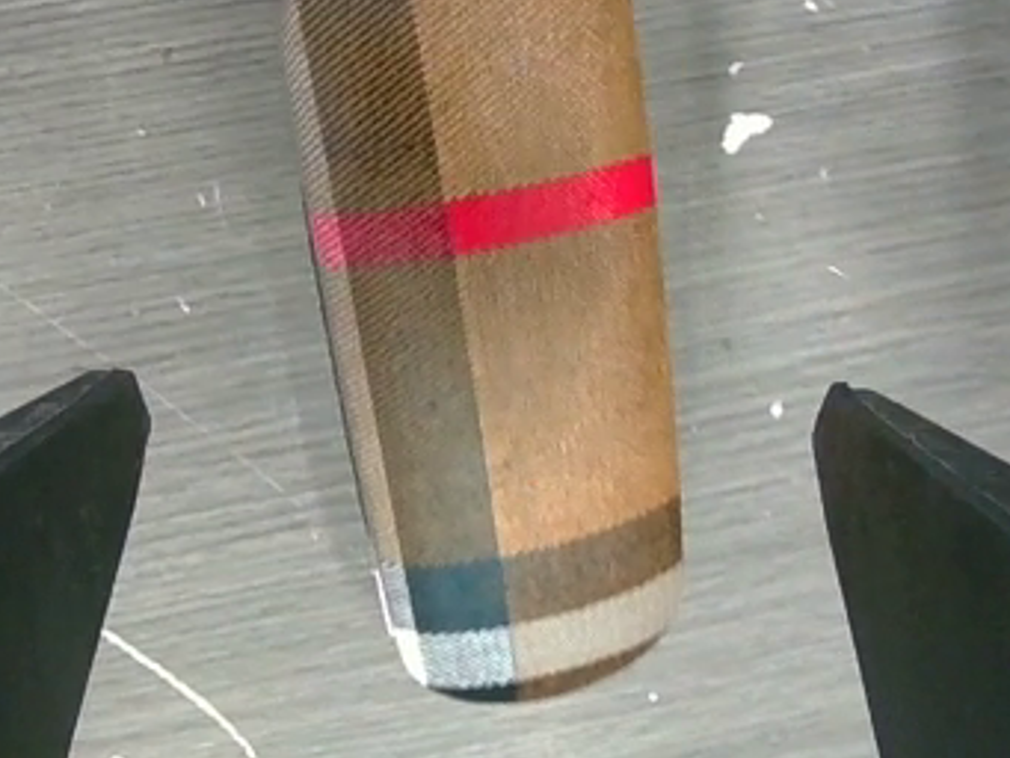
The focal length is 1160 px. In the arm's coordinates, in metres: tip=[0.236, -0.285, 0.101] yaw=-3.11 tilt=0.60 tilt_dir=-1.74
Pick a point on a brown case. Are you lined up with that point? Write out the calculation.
Brown case: at (463, 31)
Where the gripper would land if lowered vertically: (440, 292)
Error right in the picture ≈ 0.003 m
Error up in the picture ≈ 0.042 m
Picture right, in the arm's axes = (cos(yaw), sin(yaw)) = (cos(-3.11), sin(-3.11)) = (-1.000, -0.032)
Picture up, in the arm's axes = (-sin(yaw), cos(yaw)) = (0.032, -1.000)
Move = error right × picture right + error up × picture up = 0.003 × (-1.000, -0.032) + 0.042 × (0.032, -1.000) = (-0.002, -0.042) m
New position = tip + move = (0.236, -0.285) + (-0.002, -0.042) = (0.234, -0.327) m
Length of the move = √((-0.002)² + (-0.042)²) = 0.042 m
Lined up (within 0.02 m)? 0.042 ≥ 0.02, so no
